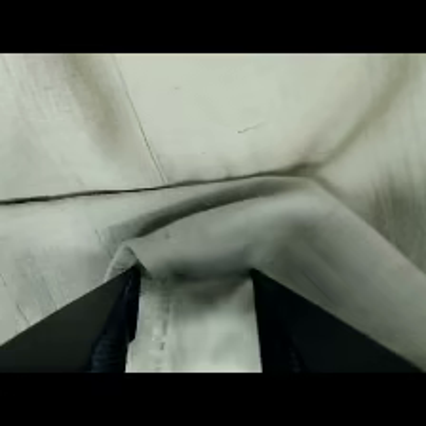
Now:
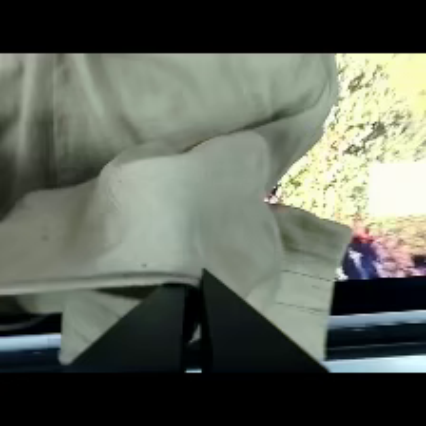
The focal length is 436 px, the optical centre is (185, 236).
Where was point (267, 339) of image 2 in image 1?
on the gripper
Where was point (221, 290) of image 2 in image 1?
on the gripper
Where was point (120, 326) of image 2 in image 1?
on the gripper
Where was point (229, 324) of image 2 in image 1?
on the gripper
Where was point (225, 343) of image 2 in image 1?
on the gripper
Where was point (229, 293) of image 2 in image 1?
on the gripper
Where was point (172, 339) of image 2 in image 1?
on the gripper
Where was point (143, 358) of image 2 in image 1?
on the gripper
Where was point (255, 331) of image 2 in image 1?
on the gripper
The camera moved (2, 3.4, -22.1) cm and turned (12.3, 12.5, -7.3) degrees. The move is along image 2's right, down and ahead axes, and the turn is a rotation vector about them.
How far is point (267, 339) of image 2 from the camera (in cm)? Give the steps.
Match in image 1: it moves with the camera, so can't triangulate
Depth ~ 10.7 cm
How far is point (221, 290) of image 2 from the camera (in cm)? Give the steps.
Match in image 1: it moves with the camera, so can't triangulate
Depth ~ 14.2 cm
